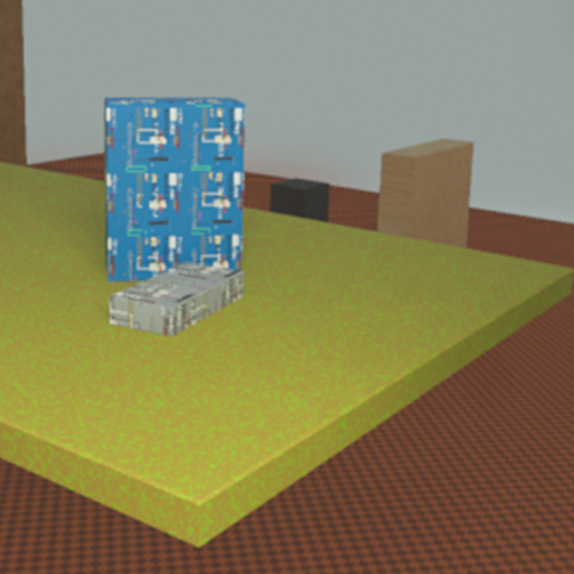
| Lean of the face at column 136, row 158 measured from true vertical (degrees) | 0 deg |
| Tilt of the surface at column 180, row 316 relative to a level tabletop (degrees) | 90 deg |
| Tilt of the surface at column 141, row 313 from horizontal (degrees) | 90 deg |
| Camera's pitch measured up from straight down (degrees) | 73 deg |
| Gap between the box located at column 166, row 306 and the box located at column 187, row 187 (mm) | 24 mm |
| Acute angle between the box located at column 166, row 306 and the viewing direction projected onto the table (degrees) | 24 deg |
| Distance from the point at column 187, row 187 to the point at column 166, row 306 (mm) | 176 mm |
